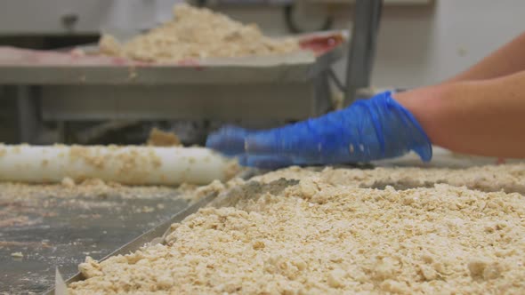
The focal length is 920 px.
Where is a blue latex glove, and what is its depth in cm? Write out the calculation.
Location: (329, 138)
Edges: (208, 147), (422, 129)
Size in the image = sqrt((422 - 208)^2 + (147 - 129)^2) = 215 px
Real size: about 21.0 cm
Distance = focal length * real size / size in the image = 920 * 21.0 / 215 = 89.9 cm
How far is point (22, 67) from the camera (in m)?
1.169
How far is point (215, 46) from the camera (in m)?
1.273
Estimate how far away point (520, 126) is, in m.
0.814
